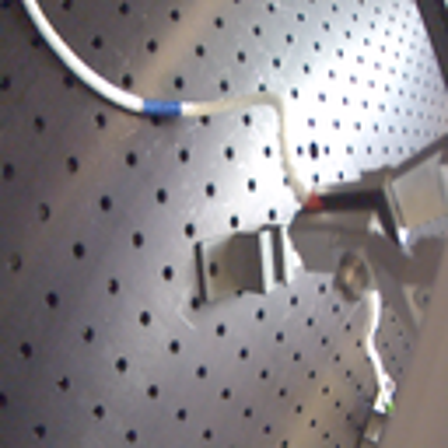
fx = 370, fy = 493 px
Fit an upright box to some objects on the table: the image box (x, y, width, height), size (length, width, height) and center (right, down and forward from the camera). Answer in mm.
- gray metal bracket: [196, 224, 98, 77]; [67, 34, 29]; [19, 20, 239] mm

